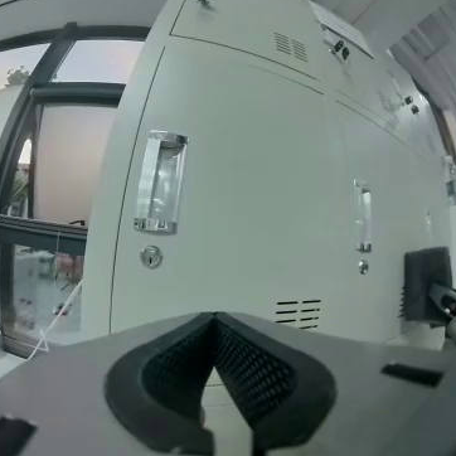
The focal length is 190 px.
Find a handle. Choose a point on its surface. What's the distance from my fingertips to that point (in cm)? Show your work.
Where the fingertips would meet: pixel (223, 304), depth ≈ 11.0 cm
Handle: pixel (159, 184), depth ≈ 18.8 cm
Forward = object depth - fingertip depth = 18.8 - 11.0 = 7.8 cm
Right of the fingertips ≈ -6.0 cm
Down from the fingertips ≈ -8.6 cm
Straight-line distance = √(forward² + right² + down²) = √(7.8² + (-6.0)² + (-8.6)²) = 13.1 cm
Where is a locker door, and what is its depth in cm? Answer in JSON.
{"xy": [233, 209], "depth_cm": 20.1}
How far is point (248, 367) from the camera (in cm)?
7.2
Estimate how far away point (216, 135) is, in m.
0.208
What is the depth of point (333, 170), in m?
0.242
